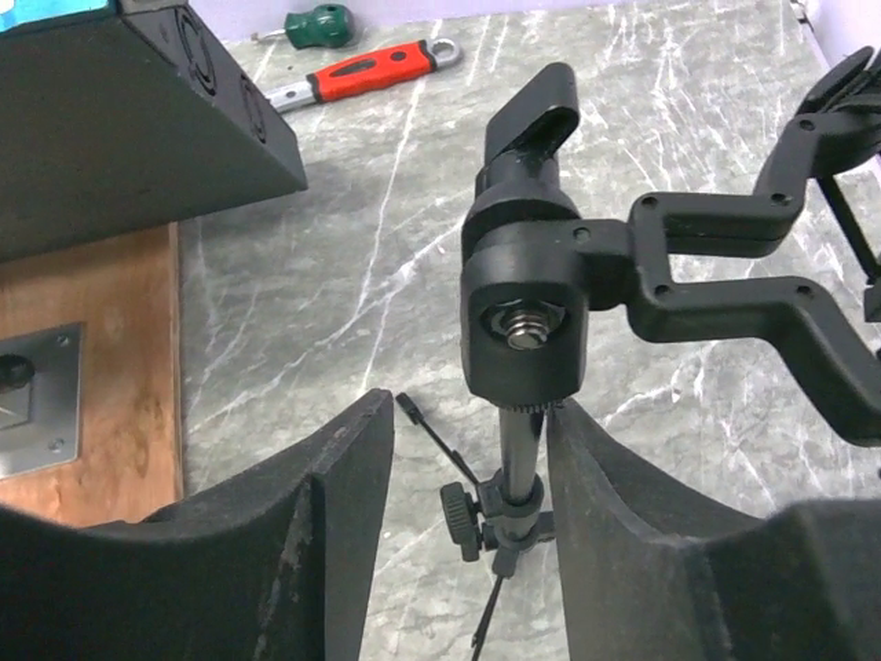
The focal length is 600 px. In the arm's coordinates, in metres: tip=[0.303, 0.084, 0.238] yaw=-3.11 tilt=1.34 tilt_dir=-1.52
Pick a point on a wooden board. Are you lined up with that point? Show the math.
Wooden board: pixel (103, 285)
Going straight down, the gripper lands at: (486, 473)
Error right in the picture ≈ -0.284 m
Error up in the picture ≈ 0.168 m
Picture right, in the arm's axes = (cos(yaw), sin(yaw)) = (cos(-3.11), sin(-3.11)) = (-1.000, -0.032)
Picture up, in the arm's axes = (-sin(yaw), cos(yaw)) = (0.032, -1.000)
Move = error right × picture right + error up × picture up = -0.284 × (-1.000, -0.032) + 0.168 × (0.032, -1.000) = (0.289, -0.159) m
Goal = tip + move = (0.303, 0.084) + (0.289, -0.159) = (0.592, -0.075) m
Distance to move = √(0.289² + (-0.159)²) = 0.330 m
Lined up (within 0.02 m)? 0.330 ≥ 0.02, so no
